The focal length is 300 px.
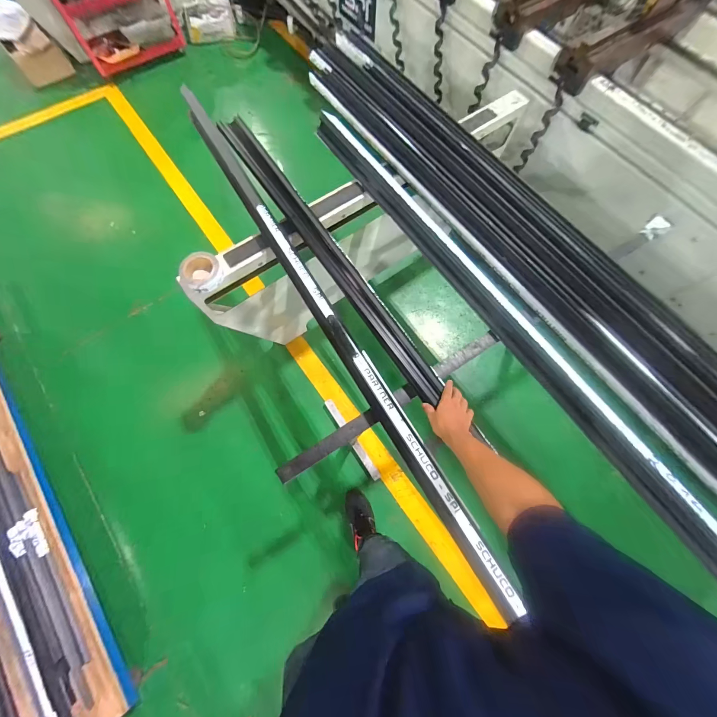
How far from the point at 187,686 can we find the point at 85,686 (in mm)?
376

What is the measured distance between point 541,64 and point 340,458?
1968 millimetres

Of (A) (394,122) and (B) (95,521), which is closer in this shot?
(A) (394,122)

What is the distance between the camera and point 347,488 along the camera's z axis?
1478mm

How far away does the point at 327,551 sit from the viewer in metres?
1.379

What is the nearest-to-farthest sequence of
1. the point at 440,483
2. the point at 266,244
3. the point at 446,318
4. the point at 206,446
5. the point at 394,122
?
the point at 440,483
the point at 266,244
the point at 394,122
the point at 206,446
the point at 446,318

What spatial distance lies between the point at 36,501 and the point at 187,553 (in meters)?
0.659

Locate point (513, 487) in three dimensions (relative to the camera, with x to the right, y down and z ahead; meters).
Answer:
(0.239, 0.200, 0.467)

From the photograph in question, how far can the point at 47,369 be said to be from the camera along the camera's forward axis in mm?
1690

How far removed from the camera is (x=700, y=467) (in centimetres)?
76.6

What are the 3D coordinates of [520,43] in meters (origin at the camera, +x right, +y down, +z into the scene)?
(0.711, -1.381, 1.322)

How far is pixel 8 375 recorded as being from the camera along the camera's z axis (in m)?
1.532

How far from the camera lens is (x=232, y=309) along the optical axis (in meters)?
1.133

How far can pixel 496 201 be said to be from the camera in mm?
1004

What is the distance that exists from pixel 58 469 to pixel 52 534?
34.4cm

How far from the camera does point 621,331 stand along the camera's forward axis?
33.66 inches

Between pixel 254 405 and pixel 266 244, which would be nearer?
pixel 266 244

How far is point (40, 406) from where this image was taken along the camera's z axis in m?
1.564

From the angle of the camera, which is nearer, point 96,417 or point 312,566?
point 312,566

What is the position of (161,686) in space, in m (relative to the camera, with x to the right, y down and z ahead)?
(-0.827, 1.379, 1.270)

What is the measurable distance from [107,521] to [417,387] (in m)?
1.656

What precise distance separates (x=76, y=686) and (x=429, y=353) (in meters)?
1.989

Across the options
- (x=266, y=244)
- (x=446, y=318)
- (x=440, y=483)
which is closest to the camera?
(x=440, y=483)
